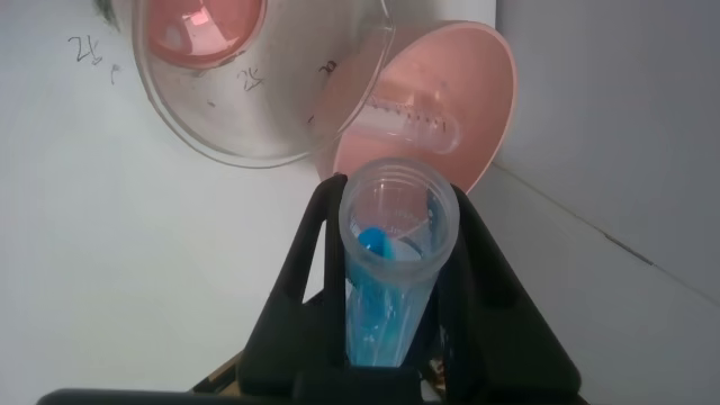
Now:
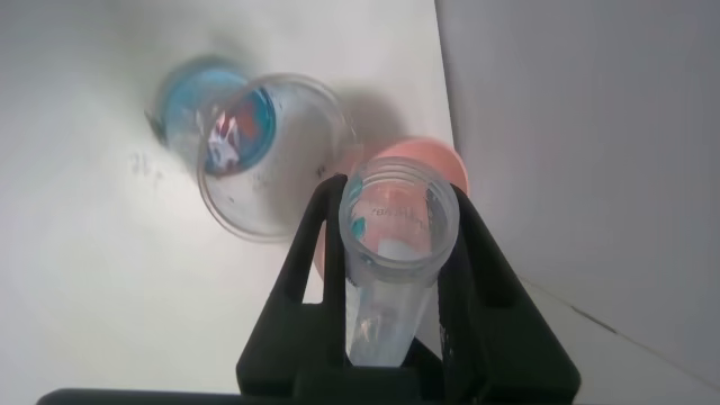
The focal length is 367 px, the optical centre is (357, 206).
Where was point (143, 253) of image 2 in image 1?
[109, 168]
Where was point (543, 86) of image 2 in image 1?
out of view
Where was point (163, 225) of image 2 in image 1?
[129, 134]
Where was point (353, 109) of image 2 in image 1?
out of view
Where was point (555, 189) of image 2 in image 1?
[621, 99]
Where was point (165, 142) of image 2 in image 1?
[115, 21]
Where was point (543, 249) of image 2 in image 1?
[586, 169]
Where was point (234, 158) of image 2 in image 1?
[217, 43]
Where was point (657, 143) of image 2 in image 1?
out of view
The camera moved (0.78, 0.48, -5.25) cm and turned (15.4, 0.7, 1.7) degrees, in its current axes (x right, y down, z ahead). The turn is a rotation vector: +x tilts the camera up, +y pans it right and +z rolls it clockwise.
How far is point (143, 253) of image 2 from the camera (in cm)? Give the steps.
In image 1: (109, 168)
Lens distortion: small
Without the rotation = (109, 168) rotated by (-15.4, -0.7, -1.7) degrees = (100, 275)
Shift in x = 100 - 143 = -43 px
Pixels from centre = 100 - 357 = -257 px
Depth = (focal length * move right - pixels from centre * move ahead) / shift = (367 * 0.78 - (-257) * (-5.25)) / (-43) = (286.26 - 1349.25) / (-43) = -1062.99 / (-43) = 24.7 cm
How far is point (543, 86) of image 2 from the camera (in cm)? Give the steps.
In image 1: out of view, so can't triangulate
Estimated depth ~ 27.9 cm
